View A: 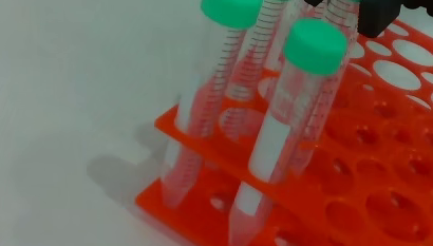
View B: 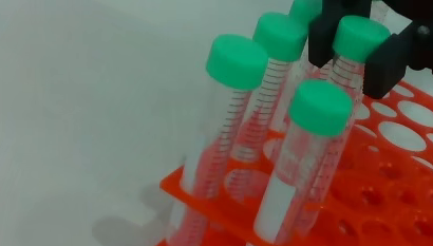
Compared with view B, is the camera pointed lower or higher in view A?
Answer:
lower
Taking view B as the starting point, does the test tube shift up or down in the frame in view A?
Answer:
up
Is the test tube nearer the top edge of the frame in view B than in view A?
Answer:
no
